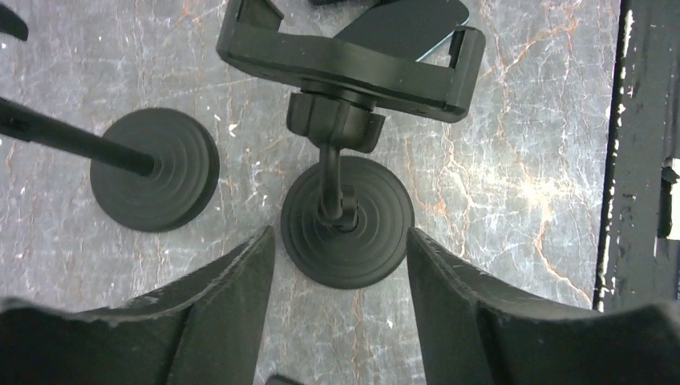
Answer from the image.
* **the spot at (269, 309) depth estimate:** 29 cm.
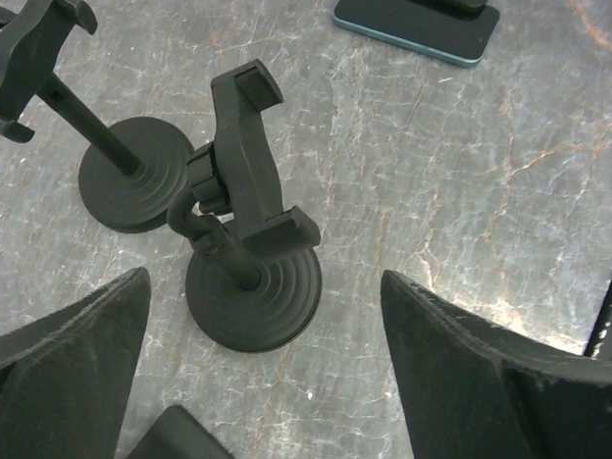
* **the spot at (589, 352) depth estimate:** 33 cm.
